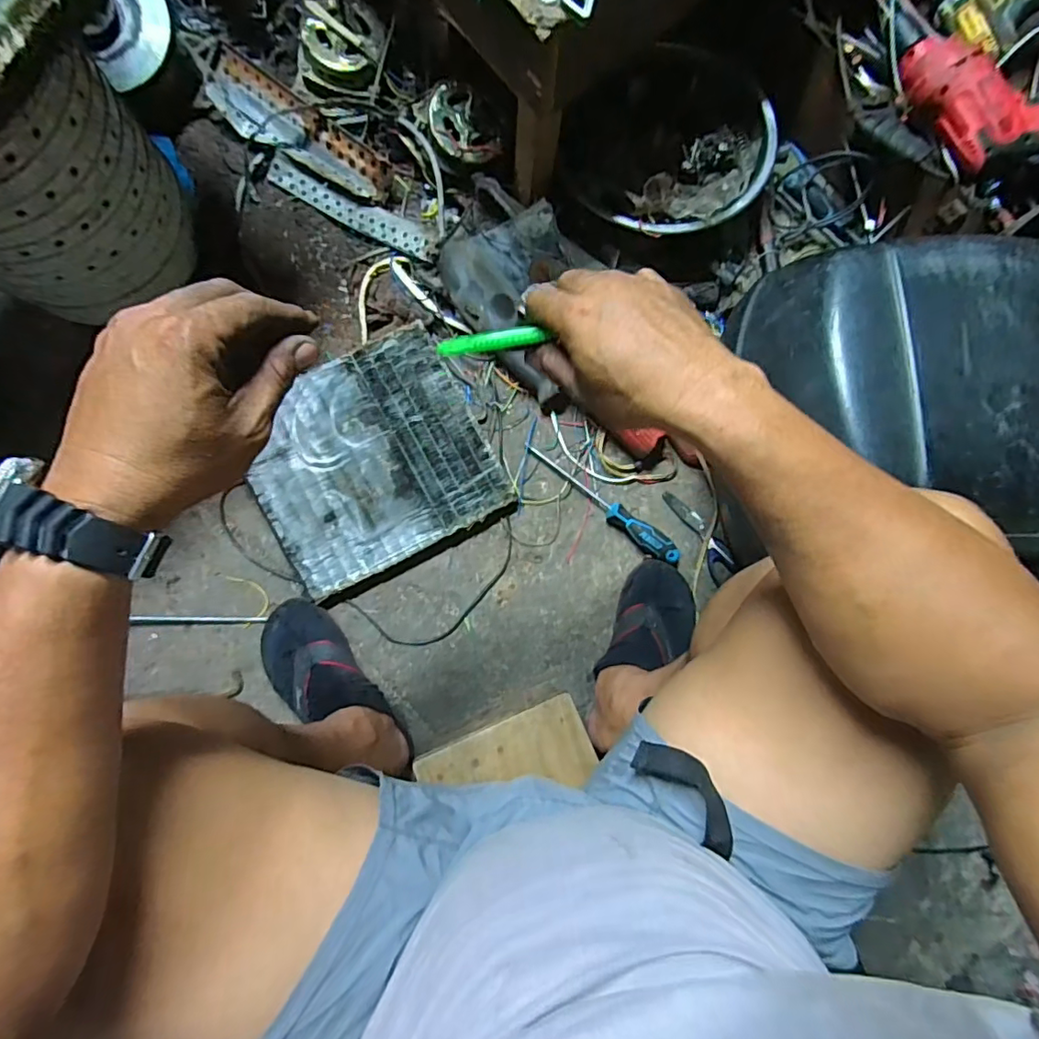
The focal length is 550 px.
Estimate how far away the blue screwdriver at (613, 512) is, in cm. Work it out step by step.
Edges: (529, 455), (679, 557)
Actual size across the view ≈ 25.2 cm
Apparent size = √((679 − 529)² + (557 − 455)²) = 181 px
Depth = focal length × actual size / apparent size = 550 × 25.2 / 181 = 76.6 cm
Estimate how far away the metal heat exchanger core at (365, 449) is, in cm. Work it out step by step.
Edges: (262, 514), (470, 409)
Actual size across the view ≈ 31.4 cm
Apparent size = √((470 − 262)² + (514 − 409)²) = 233 px
Depth = focal length × actual size / apparent size = 550 × 31.4 / 233 = 74.1 cm
